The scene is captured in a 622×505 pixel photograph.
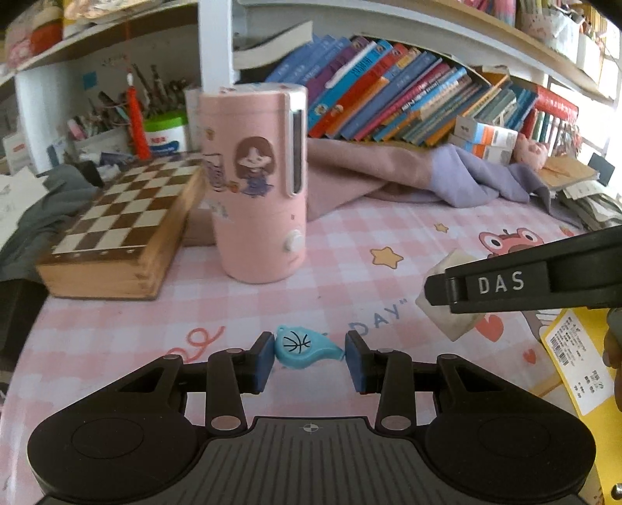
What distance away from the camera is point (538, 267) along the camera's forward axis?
0.069 m

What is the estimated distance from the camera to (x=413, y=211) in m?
0.376

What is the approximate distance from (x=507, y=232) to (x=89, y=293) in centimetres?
52.9

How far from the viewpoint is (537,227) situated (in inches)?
14.97

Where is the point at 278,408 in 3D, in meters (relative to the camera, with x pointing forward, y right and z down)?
(0.174, -0.022, 0.092)

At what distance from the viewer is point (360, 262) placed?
0.949 ft

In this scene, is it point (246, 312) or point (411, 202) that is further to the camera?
point (411, 202)

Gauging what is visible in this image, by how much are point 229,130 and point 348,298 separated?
167 millimetres

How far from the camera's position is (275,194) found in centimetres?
20.7

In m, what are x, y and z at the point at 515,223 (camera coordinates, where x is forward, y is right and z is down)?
(0.378, 0.323, -0.070)

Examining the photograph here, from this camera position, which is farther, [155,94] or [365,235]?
[155,94]

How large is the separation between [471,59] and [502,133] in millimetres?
274

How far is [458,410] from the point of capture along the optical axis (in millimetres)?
60

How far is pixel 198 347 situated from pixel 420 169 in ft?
1.107

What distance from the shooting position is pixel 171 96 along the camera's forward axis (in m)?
0.464

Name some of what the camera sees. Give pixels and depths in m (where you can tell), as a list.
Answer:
- little blue whistle (303,347)
- pink checked counter (334,272): 0.277 m

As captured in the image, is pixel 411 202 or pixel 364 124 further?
pixel 364 124

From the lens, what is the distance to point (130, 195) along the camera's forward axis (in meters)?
0.297
